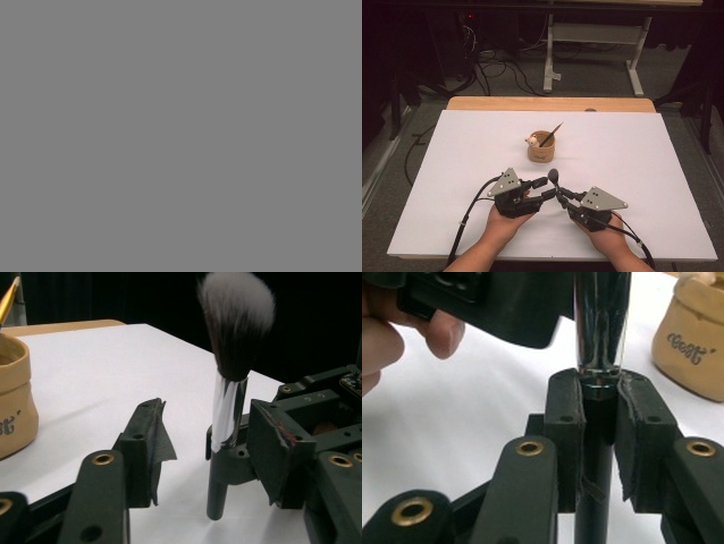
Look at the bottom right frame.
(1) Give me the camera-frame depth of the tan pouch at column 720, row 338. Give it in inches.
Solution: 7.9 inches.
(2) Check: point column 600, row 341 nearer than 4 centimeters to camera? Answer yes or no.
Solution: No.
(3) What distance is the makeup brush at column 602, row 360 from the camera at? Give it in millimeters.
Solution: 83 millimeters.
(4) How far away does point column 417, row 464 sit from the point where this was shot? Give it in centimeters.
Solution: 18.4 centimeters.
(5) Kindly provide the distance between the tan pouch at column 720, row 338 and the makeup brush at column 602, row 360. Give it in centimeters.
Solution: 15.8 centimeters.
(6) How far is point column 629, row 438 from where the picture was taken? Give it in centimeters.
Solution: 8.0 centimeters.
